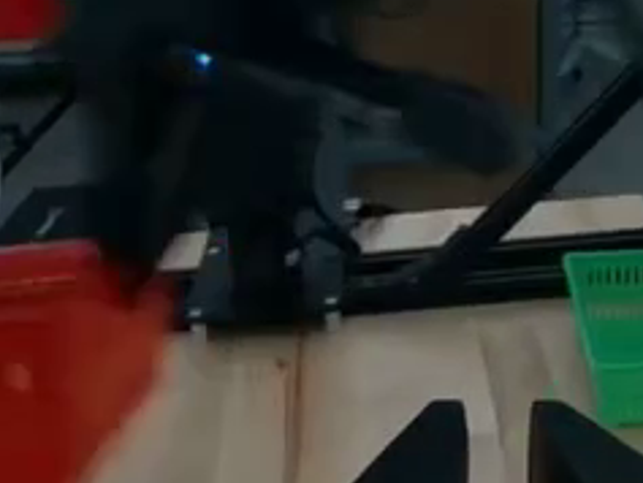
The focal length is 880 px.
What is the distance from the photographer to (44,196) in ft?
10.602

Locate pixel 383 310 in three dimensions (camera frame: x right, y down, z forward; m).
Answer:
(0.056, 0.060, 0.755)

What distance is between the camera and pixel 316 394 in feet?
2.162

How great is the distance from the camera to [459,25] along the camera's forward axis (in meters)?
2.510

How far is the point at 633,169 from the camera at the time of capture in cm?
299.4

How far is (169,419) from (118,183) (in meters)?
0.426

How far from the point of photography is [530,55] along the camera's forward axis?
2.546m

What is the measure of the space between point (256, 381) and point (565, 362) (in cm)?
23.9

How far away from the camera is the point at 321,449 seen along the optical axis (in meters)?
0.598

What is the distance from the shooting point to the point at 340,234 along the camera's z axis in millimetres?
792

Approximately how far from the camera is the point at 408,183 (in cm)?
255.2

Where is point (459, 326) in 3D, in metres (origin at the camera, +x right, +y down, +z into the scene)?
(0.116, 0.071, 0.719)

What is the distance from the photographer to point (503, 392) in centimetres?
63.3

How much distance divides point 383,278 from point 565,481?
68.2cm

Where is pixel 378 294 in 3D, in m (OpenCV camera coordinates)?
(0.051, 0.046, 0.751)

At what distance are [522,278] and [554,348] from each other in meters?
0.092
